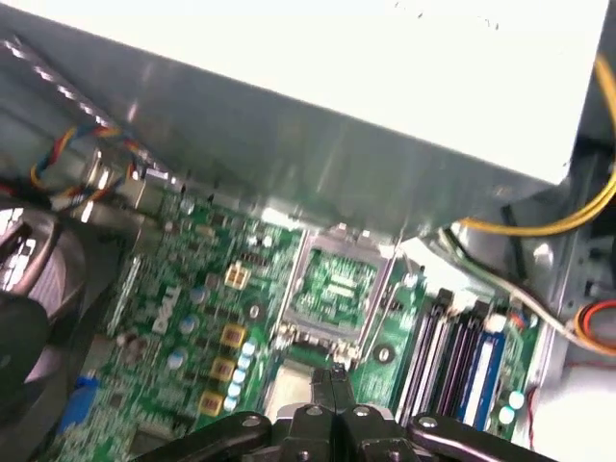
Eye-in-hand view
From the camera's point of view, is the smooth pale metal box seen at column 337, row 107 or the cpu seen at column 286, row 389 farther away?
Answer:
The cpu lies farther out.
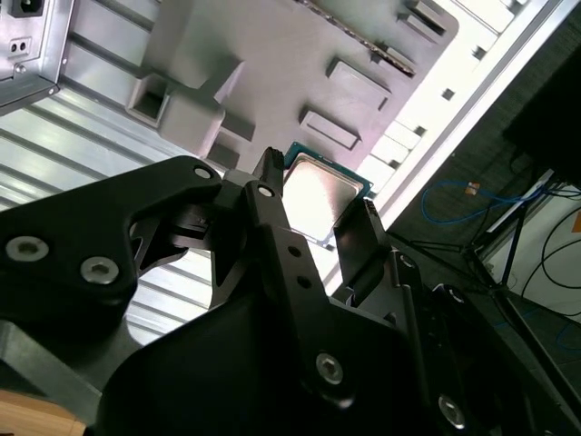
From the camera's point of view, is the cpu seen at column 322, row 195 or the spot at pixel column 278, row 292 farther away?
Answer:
The cpu seen at column 322, row 195 lies farther out.
